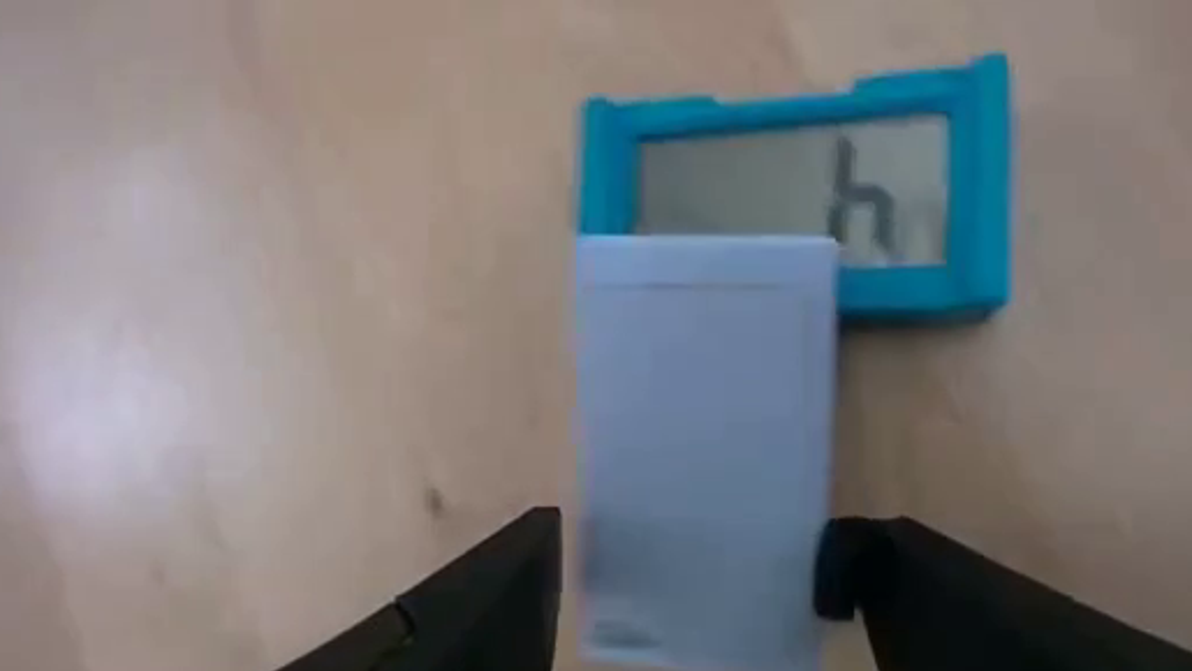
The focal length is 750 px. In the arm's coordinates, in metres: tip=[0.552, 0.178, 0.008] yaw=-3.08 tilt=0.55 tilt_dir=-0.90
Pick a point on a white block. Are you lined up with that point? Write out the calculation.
White block: at (702, 452)
Where the gripper would land: (719, 537)
Offset right in the picture ≈ 0.000 m
Offset up in the picture ≈ 0.012 m
Picture right, in the arm's axes = (cos(yaw), sin(yaw)) = (cos(-3.08), sin(-3.08)) = (-0.998, -0.062)
Picture up, in the arm's axes = (-sin(yaw), cos(yaw)) = (0.062, -0.998)
Move = offset right × picture right + offset up × picture up = 0.000 × (-0.998, -0.062) + 0.012 × (0.062, -0.998) = (0.001, -0.012) m
New position = tip + move = (0.552, 0.178) + (0.001, -0.012) = (0.553, 0.166) m
Distance to move = √(0.001² + (-0.012)²) = 0.012 m
Lined up (within 0.02 m)? 0.012 < 0.02, so yes
